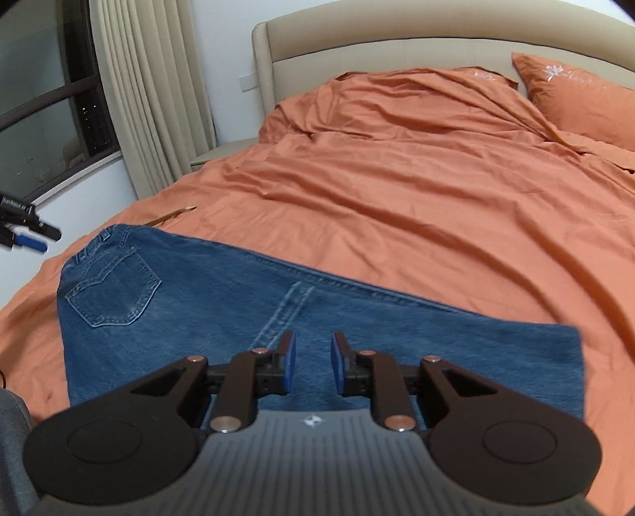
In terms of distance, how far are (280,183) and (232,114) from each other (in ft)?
4.287

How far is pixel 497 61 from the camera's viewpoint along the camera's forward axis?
73.5 centimetres

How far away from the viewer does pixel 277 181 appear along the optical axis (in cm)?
56.8

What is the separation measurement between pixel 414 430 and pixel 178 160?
1.578 metres

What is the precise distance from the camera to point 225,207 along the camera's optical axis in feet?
1.689

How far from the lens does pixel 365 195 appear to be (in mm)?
451

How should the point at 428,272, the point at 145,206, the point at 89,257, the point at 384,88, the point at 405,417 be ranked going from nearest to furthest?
1. the point at 405,417
2. the point at 428,272
3. the point at 89,257
4. the point at 145,206
5. the point at 384,88

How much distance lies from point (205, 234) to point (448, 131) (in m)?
0.650

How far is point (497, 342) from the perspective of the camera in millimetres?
191

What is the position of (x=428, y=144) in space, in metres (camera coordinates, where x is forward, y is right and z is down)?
(0.637, 0.275, -0.295)

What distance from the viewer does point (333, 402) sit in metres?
0.170

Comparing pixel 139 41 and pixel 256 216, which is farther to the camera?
pixel 139 41

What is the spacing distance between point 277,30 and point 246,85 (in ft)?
1.329

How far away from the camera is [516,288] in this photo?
24.3cm

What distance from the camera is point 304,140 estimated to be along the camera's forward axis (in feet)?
2.758

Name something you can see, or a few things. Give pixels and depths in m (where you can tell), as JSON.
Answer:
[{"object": "orange pillow", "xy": [575, 95]}, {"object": "orange bed sheet", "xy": [396, 205], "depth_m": 0.414}, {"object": "thin tan stick", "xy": [174, 214], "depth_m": 0.533}]

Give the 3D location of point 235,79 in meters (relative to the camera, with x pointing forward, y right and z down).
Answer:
(1.393, -0.445, -1.054)

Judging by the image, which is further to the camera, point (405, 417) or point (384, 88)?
point (384, 88)
